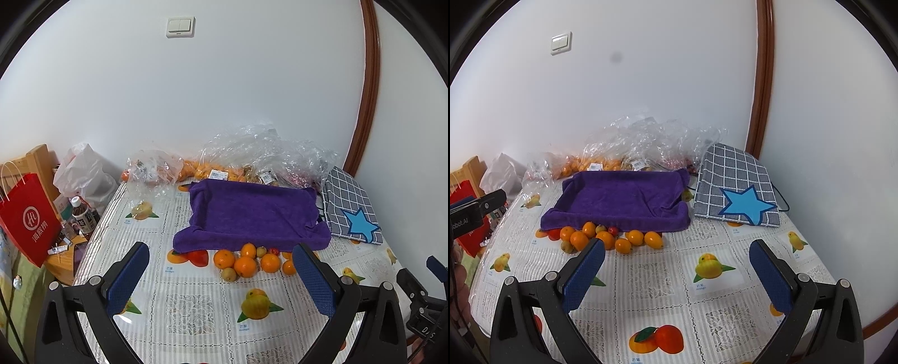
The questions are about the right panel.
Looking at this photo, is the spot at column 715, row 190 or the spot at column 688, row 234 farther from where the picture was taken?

spot at column 715, row 190

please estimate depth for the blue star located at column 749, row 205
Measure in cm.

43.4

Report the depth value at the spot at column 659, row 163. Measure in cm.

57.2

